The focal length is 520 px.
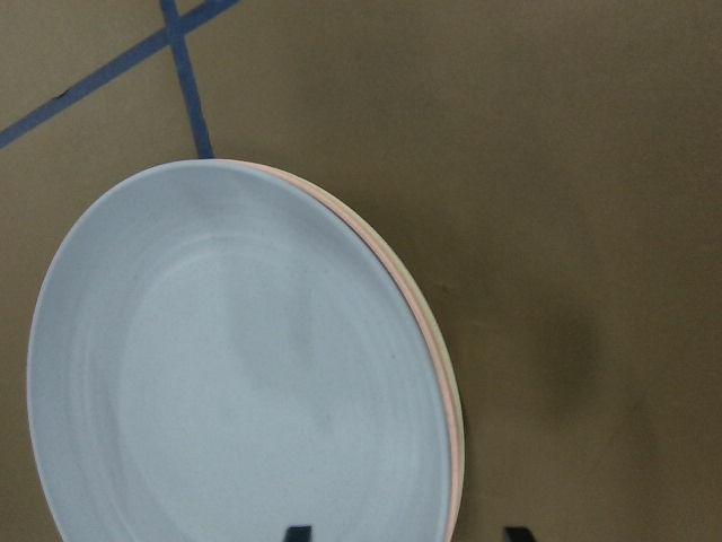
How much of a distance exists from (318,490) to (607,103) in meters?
0.20

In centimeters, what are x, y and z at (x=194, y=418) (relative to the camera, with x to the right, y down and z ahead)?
(-8.7, 7.8, 27.1)

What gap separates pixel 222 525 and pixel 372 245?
0.17 m

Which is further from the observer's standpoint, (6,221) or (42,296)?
(6,221)

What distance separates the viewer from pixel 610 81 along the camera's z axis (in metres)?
0.19

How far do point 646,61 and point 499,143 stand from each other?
57 mm

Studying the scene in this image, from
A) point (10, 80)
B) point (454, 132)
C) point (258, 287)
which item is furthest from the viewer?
point (10, 80)

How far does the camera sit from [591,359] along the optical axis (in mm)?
196

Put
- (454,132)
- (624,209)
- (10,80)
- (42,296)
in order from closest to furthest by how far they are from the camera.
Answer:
(624,209) → (454,132) → (42,296) → (10,80)

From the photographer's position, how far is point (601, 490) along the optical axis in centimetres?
19.8

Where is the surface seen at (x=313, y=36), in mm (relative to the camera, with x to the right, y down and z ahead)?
(-22, -106, 237)

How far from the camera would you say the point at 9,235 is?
34.1cm

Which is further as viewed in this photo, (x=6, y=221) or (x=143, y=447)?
(x=6, y=221)

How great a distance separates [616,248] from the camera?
191mm

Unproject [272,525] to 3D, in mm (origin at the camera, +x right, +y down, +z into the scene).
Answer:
(-44, 124, 253)

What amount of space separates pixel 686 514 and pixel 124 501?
272 mm

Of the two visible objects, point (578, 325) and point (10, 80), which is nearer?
point (578, 325)

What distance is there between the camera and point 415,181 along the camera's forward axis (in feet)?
0.72

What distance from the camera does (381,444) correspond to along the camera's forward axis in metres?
0.22

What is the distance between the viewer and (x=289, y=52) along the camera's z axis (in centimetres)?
24.3

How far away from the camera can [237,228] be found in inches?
9.40

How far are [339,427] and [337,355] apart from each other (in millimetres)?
33

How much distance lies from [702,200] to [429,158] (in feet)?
0.33
